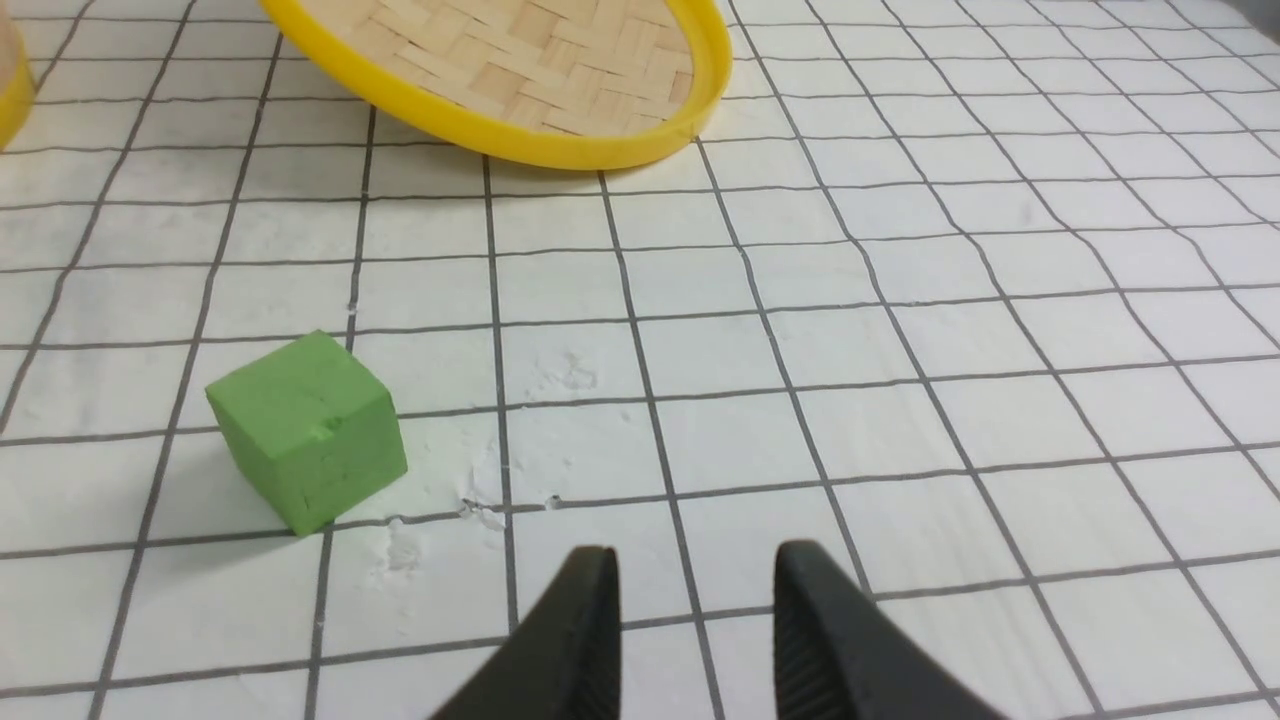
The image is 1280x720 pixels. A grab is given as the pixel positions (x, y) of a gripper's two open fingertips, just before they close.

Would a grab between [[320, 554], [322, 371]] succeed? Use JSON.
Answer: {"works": true}

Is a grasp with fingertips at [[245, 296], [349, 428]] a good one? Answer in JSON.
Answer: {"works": false, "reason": "finger_hits_object"}

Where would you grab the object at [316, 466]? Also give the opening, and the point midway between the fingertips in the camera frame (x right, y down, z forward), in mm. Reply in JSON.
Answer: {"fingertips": [[216, 512], [399, 400]], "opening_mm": 58, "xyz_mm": [-97, 21, 255]}

